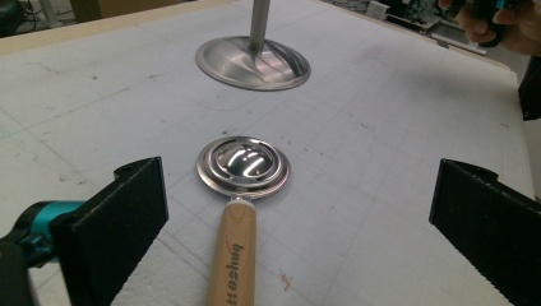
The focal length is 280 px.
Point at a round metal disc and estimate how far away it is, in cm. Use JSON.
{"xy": [273, 69], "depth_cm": 34.8}
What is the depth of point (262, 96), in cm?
30.7
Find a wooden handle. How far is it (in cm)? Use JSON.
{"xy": [230, 292], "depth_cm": 13.3}
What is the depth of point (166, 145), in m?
0.23
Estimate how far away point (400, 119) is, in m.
0.32
